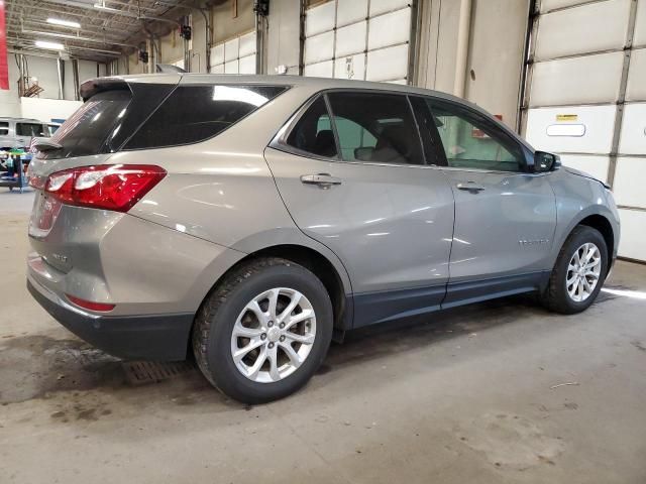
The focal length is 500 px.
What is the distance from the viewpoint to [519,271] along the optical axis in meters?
3.20

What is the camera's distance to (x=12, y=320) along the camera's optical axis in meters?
3.32

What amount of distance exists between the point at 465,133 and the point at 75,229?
89.4 inches

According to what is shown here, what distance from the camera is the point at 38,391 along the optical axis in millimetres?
2344

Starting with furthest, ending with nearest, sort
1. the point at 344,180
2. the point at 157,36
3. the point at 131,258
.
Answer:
the point at 157,36, the point at 344,180, the point at 131,258

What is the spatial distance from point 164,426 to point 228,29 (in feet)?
43.8

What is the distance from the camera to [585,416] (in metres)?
2.25

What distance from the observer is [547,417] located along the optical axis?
2.22 metres

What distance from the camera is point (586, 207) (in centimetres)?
350

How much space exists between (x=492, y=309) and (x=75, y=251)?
2973mm

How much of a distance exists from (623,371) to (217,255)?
2312 millimetres

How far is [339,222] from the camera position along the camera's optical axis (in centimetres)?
230

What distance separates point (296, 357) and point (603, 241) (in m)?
2.68

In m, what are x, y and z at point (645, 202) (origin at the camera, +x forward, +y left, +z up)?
(5.92, -3.82, 0.47)

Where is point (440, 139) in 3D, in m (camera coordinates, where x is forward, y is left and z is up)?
(2.79, -0.66, 0.57)

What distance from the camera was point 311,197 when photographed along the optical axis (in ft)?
7.30

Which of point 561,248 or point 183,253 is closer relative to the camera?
point 183,253

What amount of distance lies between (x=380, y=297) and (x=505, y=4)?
6.27 m

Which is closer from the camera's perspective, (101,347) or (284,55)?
(101,347)

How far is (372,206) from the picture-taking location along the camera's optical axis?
240 cm

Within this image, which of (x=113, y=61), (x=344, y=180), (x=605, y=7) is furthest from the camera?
(x=113, y=61)

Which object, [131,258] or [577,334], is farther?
[577,334]

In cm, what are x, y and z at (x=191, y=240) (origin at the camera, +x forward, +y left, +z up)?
(194, 51, 1)
